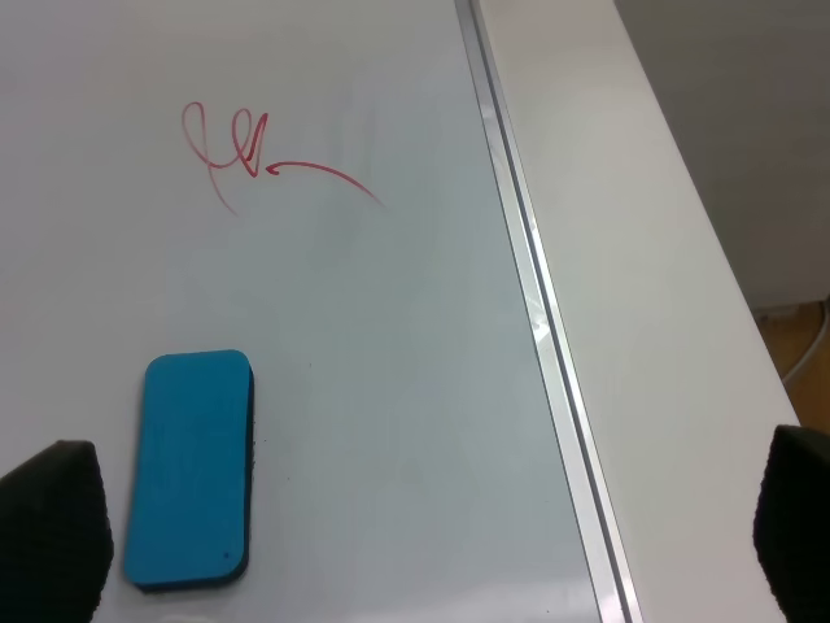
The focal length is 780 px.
Question: distance the notes at (253, 156) and the eraser at (189, 469)
Report lengths in cm. Roughly is fine. Tell me briefly.
Answer: Around 23 centimetres, point to point.

Question: Next: the eraser at (189, 469) or the pale tabletop at (649, 260), which is closer to the camera? Tell me briefly.
Answer: That's the eraser.

Question: How long is the eraser at (189, 469) in reality in cm? Roughly is fine. Tell me briefly.
Answer: Around 12 centimetres long.

